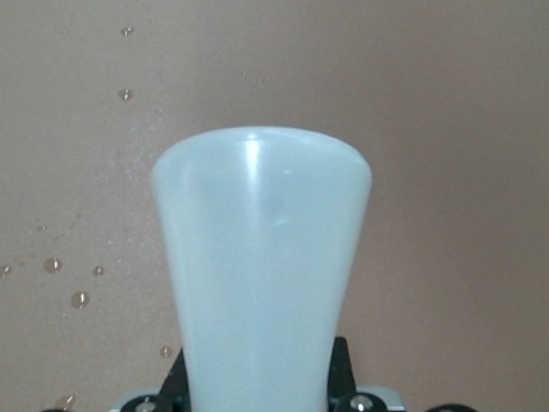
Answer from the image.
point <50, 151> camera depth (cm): 38
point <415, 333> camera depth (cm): 35
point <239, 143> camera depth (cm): 14
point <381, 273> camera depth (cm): 36
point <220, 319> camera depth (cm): 13
